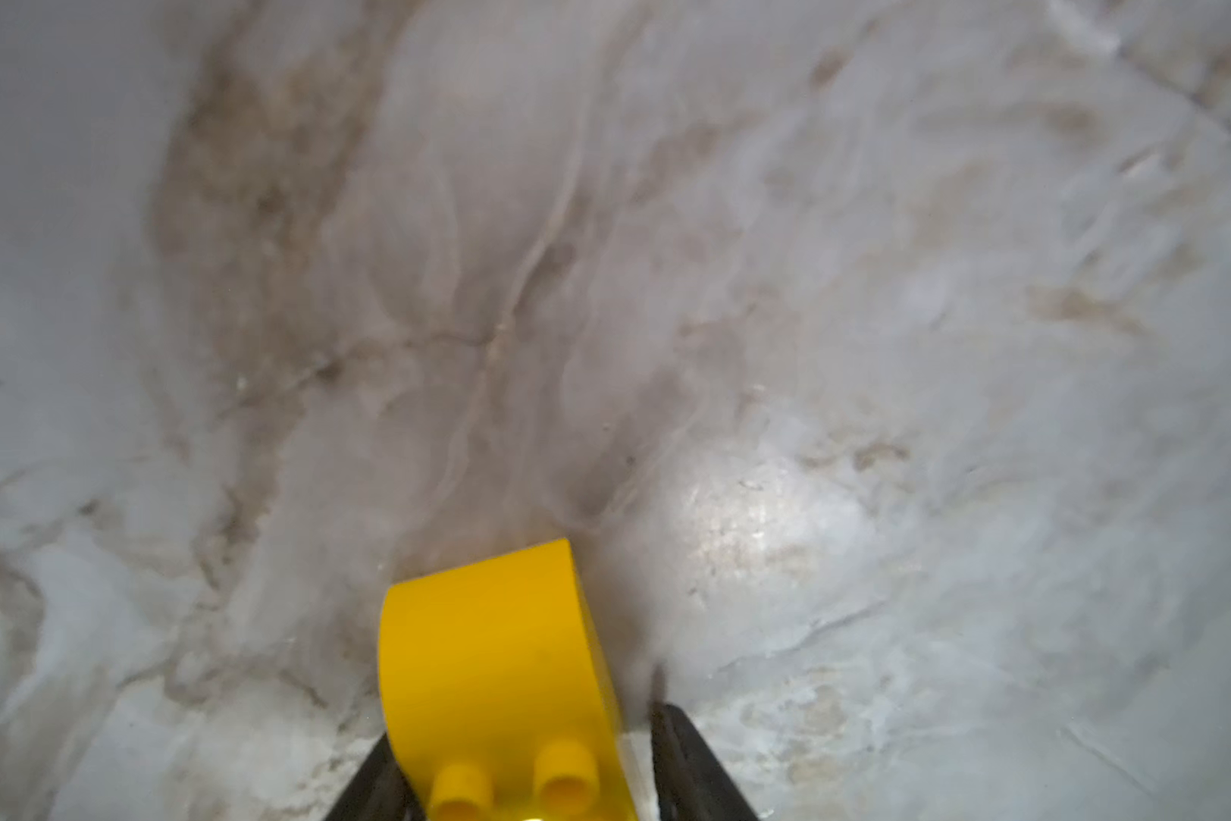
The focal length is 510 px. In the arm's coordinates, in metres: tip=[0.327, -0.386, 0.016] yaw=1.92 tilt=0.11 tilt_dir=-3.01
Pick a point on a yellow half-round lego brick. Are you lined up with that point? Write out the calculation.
Yellow half-round lego brick: pixel (492, 664)
Going straight down, the gripper lands at: (543, 733)
Offset right in the picture ≈ -0.007 m
Offset up in the picture ≈ 0.027 m
Picture right, in the arm's axes = (cos(yaw), sin(yaw)) = (cos(1.92), sin(1.92)) = (-0.342, 0.940)
Picture up, in the arm's axes = (-sin(yaw), cos(yaw)) = (-0.940, -0.342)
Move = offset right · picture right + offset up · picture up = -0.007 · (-0.342, 0.940) + 0.027 · (-0.940, -0.342) = (-0.023, -0.016) m
Target = tip + move = (0.327, -0.386) + (-0.023, -0.016) = (0.304, -0.402) m
Length of the move = √((-0.023)² + (-0.016)²) = 0.028 m
Lined up (within 0.02 m)? 0.028 ≥ 0.02, so no
